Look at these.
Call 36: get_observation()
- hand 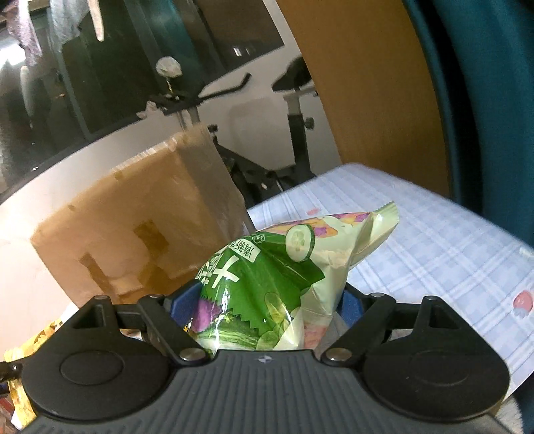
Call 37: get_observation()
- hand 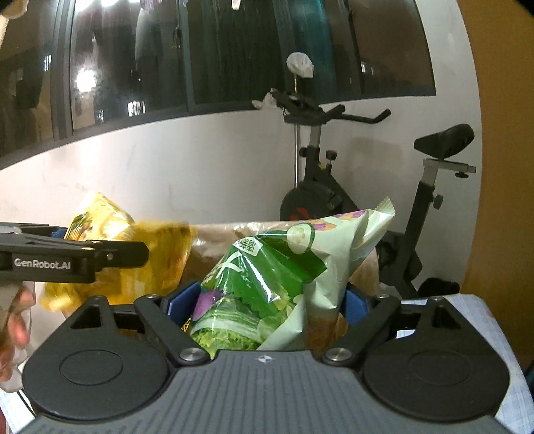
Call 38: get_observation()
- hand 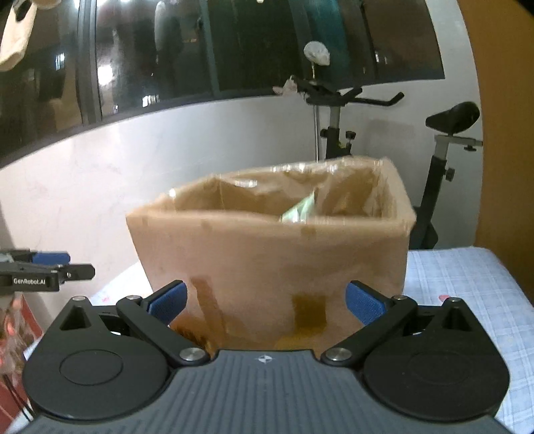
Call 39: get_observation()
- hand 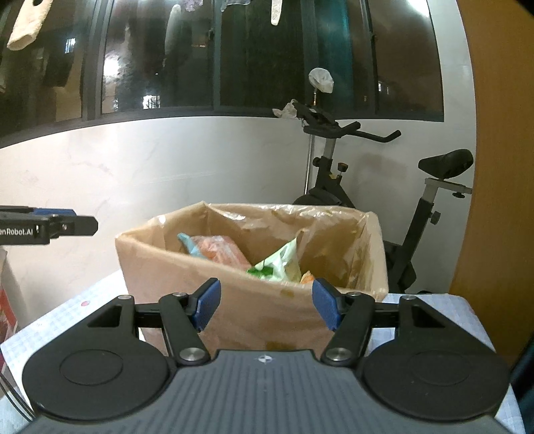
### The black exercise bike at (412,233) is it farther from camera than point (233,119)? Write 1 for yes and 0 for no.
0

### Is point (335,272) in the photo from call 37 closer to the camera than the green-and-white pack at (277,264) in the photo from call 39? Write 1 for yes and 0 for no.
1

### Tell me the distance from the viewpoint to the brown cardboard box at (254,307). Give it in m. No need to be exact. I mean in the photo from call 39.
0.20 meters

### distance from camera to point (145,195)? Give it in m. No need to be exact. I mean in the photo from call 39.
1.14 meters

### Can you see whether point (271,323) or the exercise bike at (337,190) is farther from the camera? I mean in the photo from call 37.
the exercise bike at (337,190)

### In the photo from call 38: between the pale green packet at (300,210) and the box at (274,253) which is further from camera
the pale green packet

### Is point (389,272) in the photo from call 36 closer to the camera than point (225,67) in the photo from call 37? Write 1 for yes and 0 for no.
1

